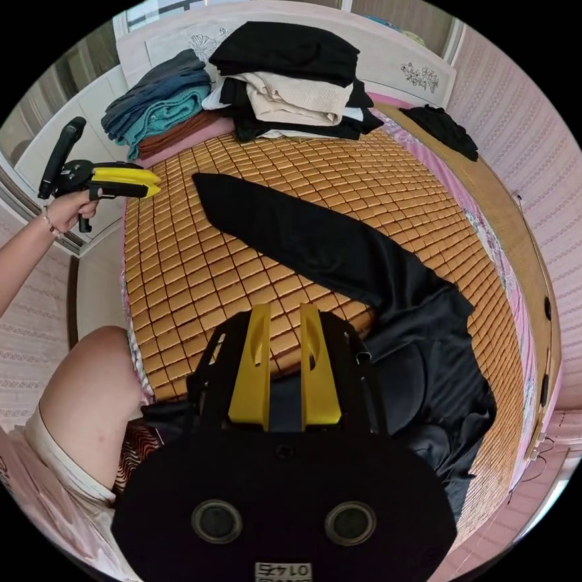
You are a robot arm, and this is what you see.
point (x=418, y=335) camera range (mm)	257
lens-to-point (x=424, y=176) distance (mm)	387
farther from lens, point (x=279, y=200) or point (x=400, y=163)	point (x=400, y=163)
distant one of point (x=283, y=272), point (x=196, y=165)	point (x=196, y=165)
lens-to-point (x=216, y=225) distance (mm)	295
